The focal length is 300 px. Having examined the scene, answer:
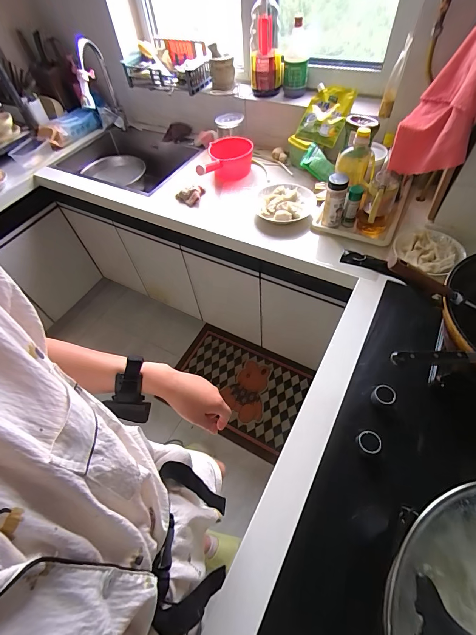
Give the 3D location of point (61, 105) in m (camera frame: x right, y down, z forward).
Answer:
(-0.907, -1.086, 1.547)

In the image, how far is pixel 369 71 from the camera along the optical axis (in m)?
1.100

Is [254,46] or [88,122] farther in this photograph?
[88,122]

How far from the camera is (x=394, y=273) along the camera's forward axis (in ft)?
1.670

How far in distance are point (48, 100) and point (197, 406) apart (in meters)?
1.791

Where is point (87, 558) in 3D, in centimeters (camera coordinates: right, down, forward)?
(-11.2, 17.9, 22.5)

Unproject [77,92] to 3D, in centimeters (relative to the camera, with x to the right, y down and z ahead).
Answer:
(-80.4, -112.7, 151.3)

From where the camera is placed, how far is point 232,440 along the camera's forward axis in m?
1.382

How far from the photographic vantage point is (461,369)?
1.930 ft

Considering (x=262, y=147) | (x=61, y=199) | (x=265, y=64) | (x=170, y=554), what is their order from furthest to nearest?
(x=61, y=199), (x=262, y=147), (x=265, y=64), (x=170, y=554)

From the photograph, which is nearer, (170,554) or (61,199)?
(170,554)

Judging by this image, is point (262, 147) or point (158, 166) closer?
point (262, 147)

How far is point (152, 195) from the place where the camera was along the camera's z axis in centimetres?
120.9

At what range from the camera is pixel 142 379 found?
1.425ft

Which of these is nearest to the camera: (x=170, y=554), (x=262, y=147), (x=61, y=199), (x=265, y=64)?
(x=170, y=554)

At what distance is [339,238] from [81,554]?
0.929 metres

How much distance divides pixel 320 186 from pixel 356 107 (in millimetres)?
384

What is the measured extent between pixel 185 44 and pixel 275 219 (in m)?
1.073

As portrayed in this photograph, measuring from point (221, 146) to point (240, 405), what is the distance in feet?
3.843

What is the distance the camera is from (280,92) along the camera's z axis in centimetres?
122.0

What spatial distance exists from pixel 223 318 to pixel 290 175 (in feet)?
2.415

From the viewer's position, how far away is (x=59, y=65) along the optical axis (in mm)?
1466

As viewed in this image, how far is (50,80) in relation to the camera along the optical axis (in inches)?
59.29
